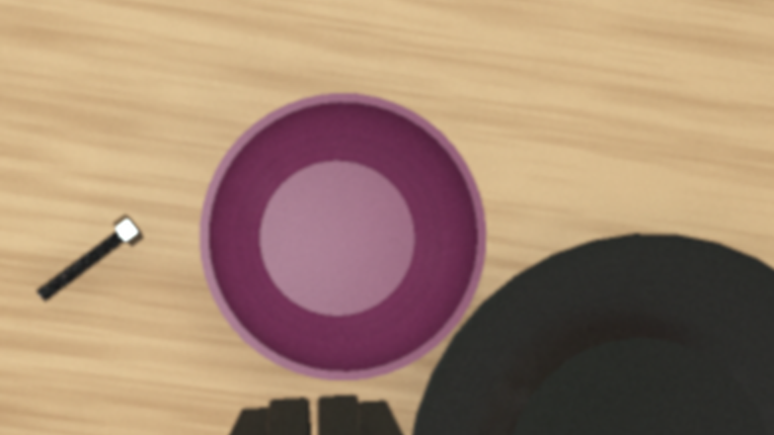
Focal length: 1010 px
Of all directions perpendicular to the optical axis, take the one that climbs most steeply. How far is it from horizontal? 8 deg
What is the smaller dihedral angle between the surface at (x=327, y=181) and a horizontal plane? 0 deg
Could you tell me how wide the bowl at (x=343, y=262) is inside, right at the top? 88 mm
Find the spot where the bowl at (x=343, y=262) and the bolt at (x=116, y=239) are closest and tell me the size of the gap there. 26 mm
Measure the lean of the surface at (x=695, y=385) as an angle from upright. 90 deg
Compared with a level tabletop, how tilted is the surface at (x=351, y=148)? 43 deg
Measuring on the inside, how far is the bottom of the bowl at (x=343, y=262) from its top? 26 mm
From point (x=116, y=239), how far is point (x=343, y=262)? 79 mm
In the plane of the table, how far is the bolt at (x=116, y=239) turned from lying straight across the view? 37 deg
